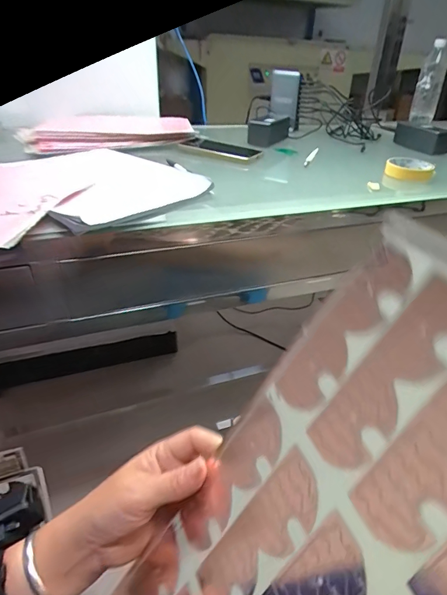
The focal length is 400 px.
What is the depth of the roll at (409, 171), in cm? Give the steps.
Edges: (384, 166), (434, 172)
Physical size ≈ 9.5 cm
Size in the image = sqrt((434 - 384)^2 + (172 - 166)^2) = 50 px
Distance = focal length * physical size / size in the image = 400 * 9.5 / 50 = 76.0 cm
